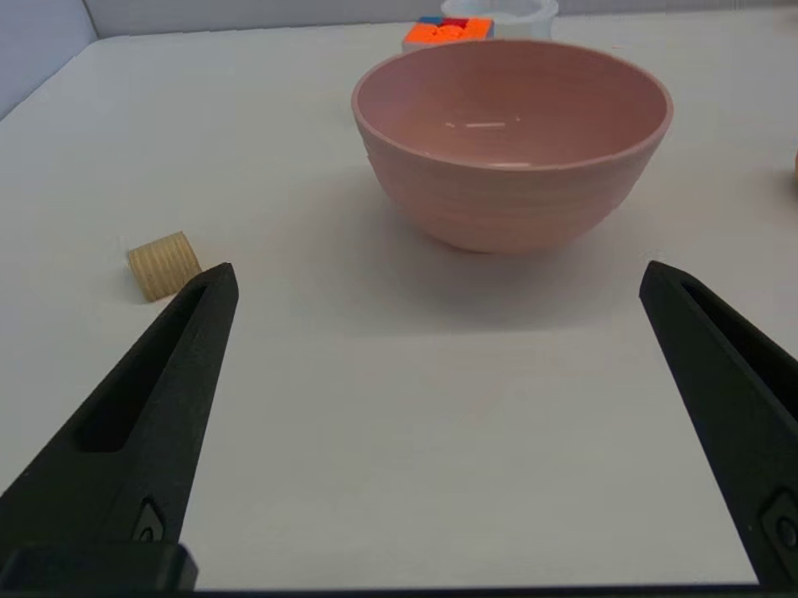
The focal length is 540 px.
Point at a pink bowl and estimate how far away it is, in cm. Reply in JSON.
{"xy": [515, 127], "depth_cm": 32.1}
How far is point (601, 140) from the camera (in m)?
0.291
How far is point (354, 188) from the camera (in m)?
0.337
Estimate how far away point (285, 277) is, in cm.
27.7
